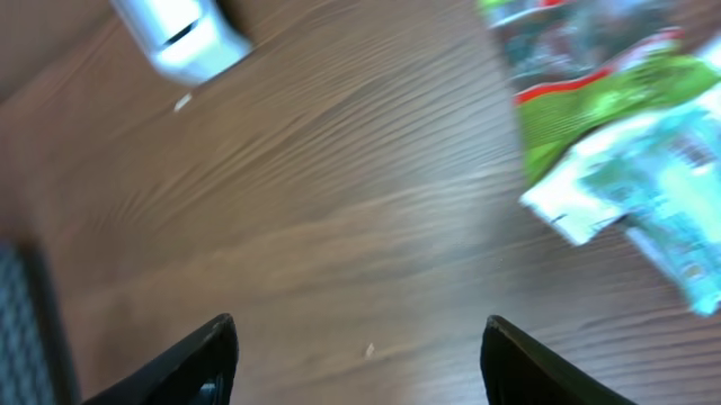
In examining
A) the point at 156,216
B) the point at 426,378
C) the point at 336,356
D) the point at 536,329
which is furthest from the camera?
the point at 156,216

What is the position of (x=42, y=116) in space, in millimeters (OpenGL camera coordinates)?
(-537, 144, -617)

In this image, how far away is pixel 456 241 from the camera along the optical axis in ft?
1.205

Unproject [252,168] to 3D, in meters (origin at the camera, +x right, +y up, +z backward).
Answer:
(-0.130, 0.041, -0.456)

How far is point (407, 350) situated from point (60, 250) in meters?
0.630

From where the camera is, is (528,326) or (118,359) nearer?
(528,326)

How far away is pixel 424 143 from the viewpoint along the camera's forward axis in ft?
1.214

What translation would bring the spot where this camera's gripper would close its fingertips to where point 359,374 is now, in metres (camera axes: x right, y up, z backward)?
(0.003, -0.169, -0.333)

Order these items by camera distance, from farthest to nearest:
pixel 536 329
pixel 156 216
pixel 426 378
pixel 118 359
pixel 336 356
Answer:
1. pixel 118 359
2. pixel 156 216
3. pixel 336 356
4. pixel 426 378
5. pixel 536 329

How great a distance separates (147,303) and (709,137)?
2.207 feet

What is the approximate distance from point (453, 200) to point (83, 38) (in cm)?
60.3

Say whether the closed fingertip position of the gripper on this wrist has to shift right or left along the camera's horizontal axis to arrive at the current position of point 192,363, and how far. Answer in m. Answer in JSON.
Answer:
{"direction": "left", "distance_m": 0.032}

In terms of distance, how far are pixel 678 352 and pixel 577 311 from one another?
7.9 centimetres

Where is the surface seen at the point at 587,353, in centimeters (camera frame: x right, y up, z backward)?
(21.1, -14.0, -33.1)

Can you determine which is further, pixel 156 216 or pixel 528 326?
pixel 156 216

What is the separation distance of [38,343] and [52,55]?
1.577 ft

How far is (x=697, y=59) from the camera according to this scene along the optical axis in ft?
0.817

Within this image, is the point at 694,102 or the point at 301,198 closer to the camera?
the point at 694,102

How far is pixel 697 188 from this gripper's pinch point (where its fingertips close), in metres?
0.268

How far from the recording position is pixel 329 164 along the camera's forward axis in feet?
1.360

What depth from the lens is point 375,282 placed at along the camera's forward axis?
407mm

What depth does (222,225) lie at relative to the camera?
0.486 m

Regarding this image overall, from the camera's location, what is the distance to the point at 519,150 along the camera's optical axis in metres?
0.337

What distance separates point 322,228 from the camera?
427mm

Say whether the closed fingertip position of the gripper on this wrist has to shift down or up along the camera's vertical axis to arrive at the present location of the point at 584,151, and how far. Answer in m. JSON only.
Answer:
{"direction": "up", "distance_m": 0.074}

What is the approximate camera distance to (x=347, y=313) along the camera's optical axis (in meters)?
0.426

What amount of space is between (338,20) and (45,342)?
28.26 inches
